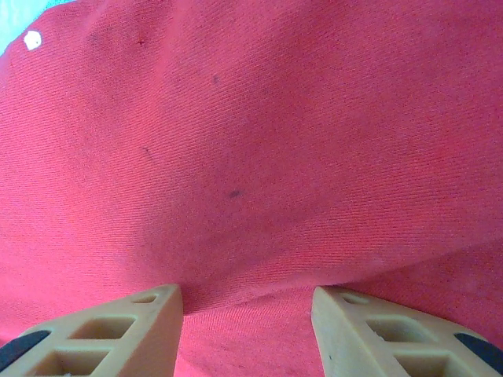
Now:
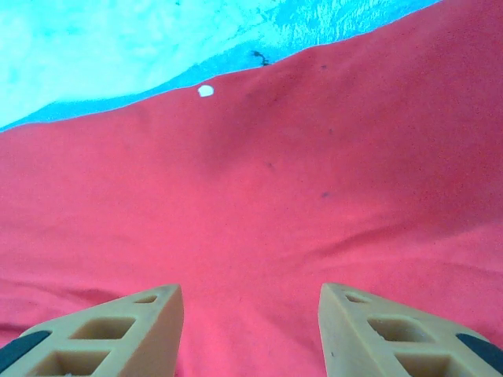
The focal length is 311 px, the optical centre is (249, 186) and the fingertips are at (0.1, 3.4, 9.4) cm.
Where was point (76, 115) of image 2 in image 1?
out of view
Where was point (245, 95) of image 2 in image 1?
[87, 38]
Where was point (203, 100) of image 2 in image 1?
[34, 56]
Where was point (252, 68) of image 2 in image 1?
out of view
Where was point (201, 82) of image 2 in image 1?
[27, 27]
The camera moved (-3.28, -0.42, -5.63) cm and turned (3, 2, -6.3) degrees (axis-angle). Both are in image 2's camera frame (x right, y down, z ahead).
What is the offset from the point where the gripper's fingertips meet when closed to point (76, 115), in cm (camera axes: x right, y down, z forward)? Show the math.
In image 1: out of view, so can't triangulate
Estimated depth ≈ 17.4 cm
Right of the camera ≈ -9.8 cm
Down from the camera ≈ -4.1 cm
Offset = (right, down, depth) - fingertips = (-9.8, -4.1, 17.4) - (0.1, 3.4, 9.4) = (-9.9, -7.5, 8.0) cm
Between the fingers? no
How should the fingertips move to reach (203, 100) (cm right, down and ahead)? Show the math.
In image 1: (34, 56)
Lens distortion: small
Without the rotation = (34, 56) rotated by (-3, -2, 6.3) degrees = (38, 49)
Shift in x = 38 - 203 = -165 px
Pixels from centre = 38 - 249 = -211 px
Depth = (focal length * move right - pixels from centre * move ahead) / shift = (311 * (-3.28) - (-211) * (-5.63)) / (-165) = (-1020.08 - 1187.93) / (-165) = -2208.01 / (-165) = 13.4 cm
Right of the camera = (x - centre x) * depth / focal length = (203 - 249) * 13.4 / 311 = -2.0 cm
Down from the camera = (y - centre y) * depth / focal length = (100 - 186) * 13.4 / 311 = -3.7 cm
Offset = (right, down, depth) - fingertips = (-2.0, -3.7, 13.4) - (0.1, 3.4, 9.4) = (-2.1, -7.1, 4.0) cm
Between the fingers? no
